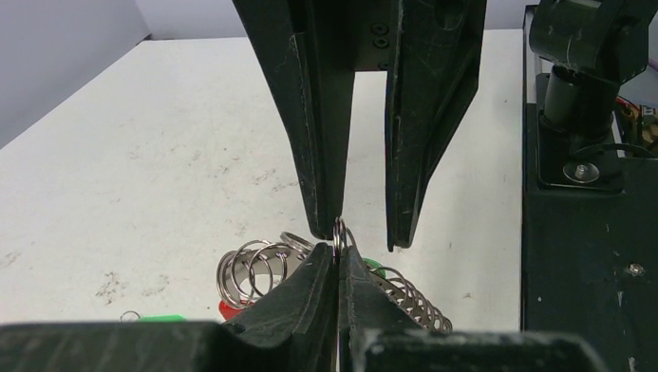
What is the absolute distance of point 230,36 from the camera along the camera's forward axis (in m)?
0.84

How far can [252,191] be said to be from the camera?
1.452 feet

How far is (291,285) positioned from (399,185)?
0.173 feet

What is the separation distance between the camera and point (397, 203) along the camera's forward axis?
137 millimetres

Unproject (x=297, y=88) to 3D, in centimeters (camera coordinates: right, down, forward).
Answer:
(-1.0, -3.1, 13.2)

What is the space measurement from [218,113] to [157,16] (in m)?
0.43

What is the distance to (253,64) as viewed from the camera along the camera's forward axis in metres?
0.67

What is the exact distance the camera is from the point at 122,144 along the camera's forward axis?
564mm

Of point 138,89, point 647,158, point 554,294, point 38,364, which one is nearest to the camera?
point 38,364

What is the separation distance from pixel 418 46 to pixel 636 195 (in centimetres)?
33.1

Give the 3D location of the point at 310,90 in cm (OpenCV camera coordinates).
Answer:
(-0.5, -3.0, 13.1)

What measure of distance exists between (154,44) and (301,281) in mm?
838

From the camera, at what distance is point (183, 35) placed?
87.8 centimetres

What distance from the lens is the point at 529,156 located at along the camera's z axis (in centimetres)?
39.5

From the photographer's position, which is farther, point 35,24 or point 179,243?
point 35,24

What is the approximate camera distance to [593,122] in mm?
378

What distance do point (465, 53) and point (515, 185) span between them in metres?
0.27

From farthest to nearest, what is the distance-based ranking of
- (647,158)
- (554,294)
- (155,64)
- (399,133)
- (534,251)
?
1. (155,64)
2. (647,158)
3. (534,251)
4. (554,294)
5. (399,133)

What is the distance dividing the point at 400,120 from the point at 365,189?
11.23 inches

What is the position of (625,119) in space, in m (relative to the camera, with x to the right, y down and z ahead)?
(0.315, -0.071, 0.419)

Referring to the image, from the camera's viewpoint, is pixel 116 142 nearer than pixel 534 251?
No

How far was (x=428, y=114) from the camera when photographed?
12.5 cm

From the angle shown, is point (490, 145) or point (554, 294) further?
point (490, 145)
